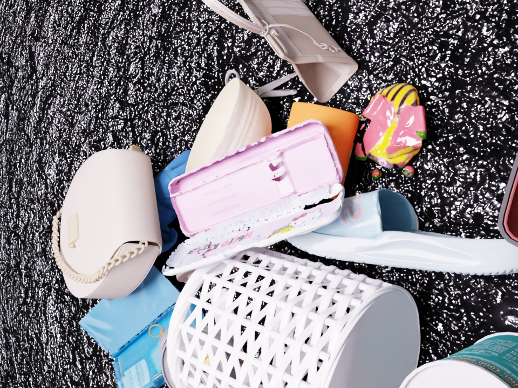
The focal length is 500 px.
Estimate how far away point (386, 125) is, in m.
0.503
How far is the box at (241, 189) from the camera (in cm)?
51.0
